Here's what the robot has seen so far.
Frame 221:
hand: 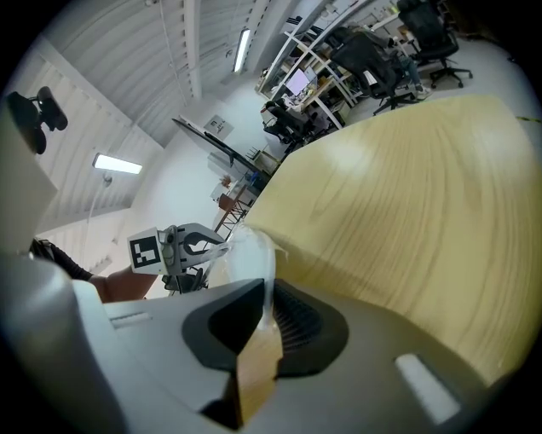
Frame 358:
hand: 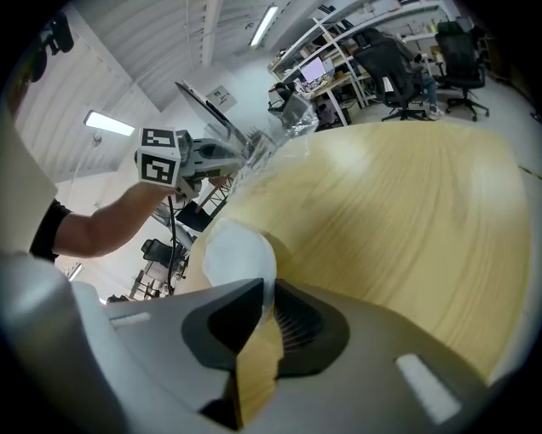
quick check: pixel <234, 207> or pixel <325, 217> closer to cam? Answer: pixel <325, 217>
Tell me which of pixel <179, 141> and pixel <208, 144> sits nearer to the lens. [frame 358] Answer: pixel <179, 141>
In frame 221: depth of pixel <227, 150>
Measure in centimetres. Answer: 110.7
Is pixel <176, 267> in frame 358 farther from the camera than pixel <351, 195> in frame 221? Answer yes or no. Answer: yes
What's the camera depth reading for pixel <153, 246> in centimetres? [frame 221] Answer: 18.4
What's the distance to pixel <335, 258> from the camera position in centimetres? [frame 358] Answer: 12.0
